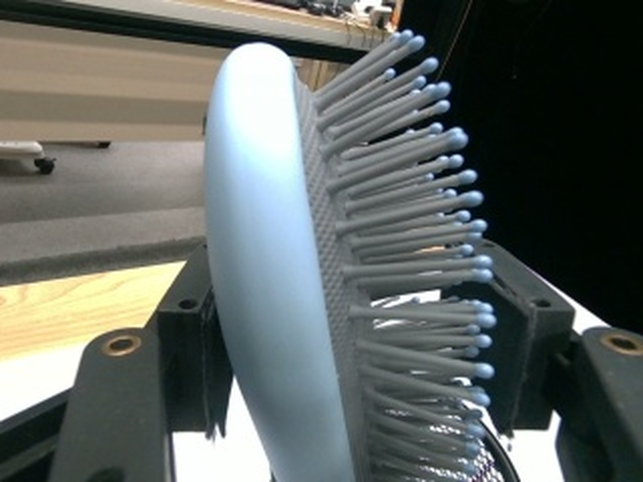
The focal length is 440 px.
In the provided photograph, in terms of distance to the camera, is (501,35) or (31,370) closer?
(31,370)

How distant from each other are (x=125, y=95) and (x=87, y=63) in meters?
0.123

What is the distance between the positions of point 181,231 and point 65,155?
2.297 ft

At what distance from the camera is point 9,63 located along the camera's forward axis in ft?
3.243

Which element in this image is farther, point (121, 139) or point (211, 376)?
point (121, 139)

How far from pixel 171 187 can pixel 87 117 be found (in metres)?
0.566

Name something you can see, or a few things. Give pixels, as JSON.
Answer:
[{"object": "bristles", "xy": [416, 250]}]

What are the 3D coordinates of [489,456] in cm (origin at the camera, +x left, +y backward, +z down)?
(-6.4, -16.9, 8.2)

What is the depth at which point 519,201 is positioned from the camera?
50.83 inches

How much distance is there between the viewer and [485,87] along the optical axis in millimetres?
1302

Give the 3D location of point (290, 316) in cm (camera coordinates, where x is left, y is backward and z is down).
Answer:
(0.5, -6.4, 1.1)

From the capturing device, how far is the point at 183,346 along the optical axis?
0.075m

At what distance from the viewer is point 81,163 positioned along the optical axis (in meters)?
1.692

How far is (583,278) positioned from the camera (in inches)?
46.07

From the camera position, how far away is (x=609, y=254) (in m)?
1.106

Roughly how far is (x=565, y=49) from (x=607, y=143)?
26.6cm

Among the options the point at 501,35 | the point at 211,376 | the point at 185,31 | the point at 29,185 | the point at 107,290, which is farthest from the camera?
the point at 29,185

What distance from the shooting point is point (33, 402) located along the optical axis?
0.233 m
